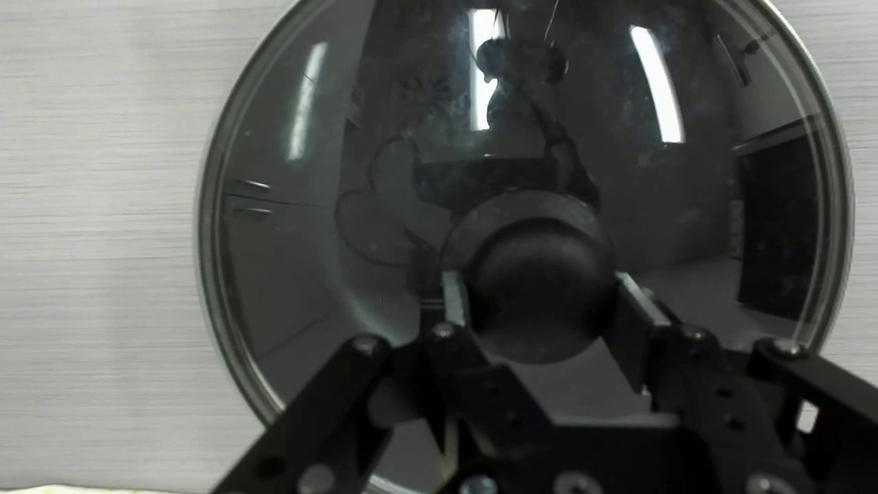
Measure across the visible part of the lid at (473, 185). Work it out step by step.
Actual size ≈ 25.4 cm
Edges: (199, 222), (841, 137)
Size in pixels = √((841 − 199)² + (222 − 137)²) = 648 px
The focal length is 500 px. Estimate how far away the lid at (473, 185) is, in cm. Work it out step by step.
Depth = focal length × actual size / size in pixels = 500 × 25.4 / 648 = 19.6 cm
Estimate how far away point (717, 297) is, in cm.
20.7
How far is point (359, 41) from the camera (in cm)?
19.2
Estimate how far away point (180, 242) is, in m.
0.324
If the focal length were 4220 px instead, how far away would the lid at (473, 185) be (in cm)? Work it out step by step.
Depth = focal length × actual size / size in pixels = 4220 × 25.4 / 648 = 165.4 cm
